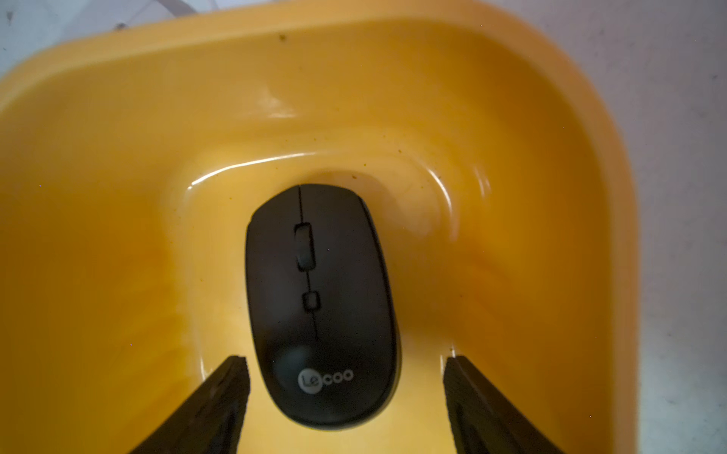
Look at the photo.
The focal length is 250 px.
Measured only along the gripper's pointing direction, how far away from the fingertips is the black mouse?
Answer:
Around 0.9 cm forward.
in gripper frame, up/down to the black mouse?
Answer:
That's 2.7 cm up, gripper frame.
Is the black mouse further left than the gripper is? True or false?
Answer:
true
